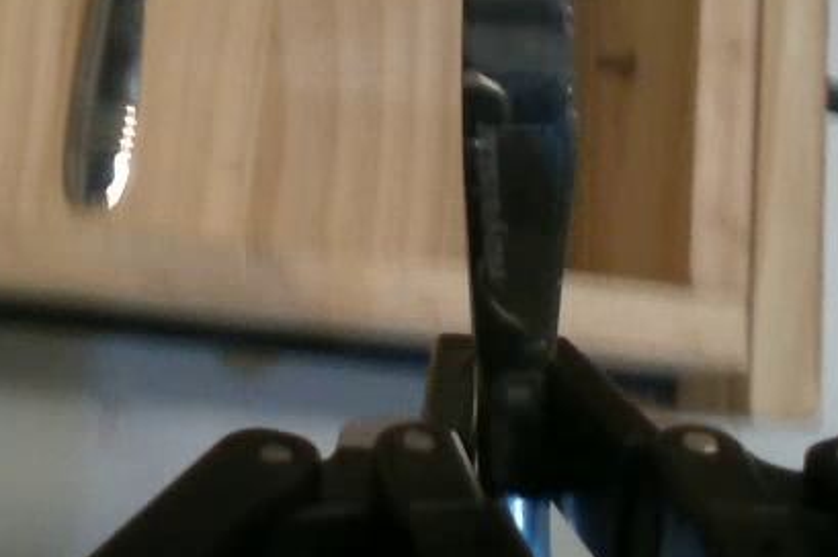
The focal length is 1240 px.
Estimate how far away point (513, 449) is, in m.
0.170
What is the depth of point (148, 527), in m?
0.123
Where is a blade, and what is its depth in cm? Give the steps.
Location: (517, 50)
Opposite edges: (464, 96), (572, 96)
Span in pixels = 572 - 464 = 108 px
Real span ~ 1.4 cm
Depth = focal length * real span / span in pixels = 1240 * 1.4 / 108 = 16.1 cm
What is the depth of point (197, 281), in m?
0.278
